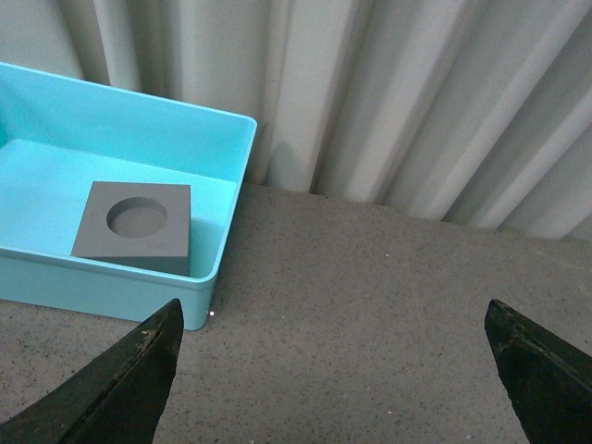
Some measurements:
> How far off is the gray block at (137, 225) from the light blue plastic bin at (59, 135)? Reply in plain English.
Around 23.4 centimeters, point to point.
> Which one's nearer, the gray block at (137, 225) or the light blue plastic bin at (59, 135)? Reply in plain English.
The gray block is nearer.
